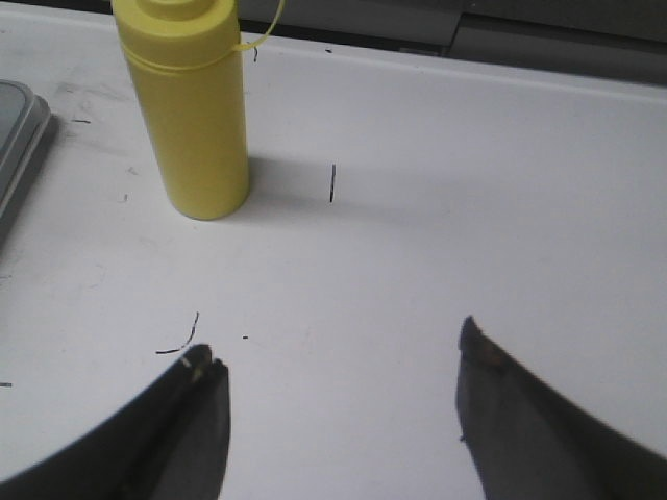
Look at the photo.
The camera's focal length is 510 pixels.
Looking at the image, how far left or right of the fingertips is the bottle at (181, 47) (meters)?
left by 0.077
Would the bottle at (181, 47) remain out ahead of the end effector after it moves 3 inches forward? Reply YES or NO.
YES
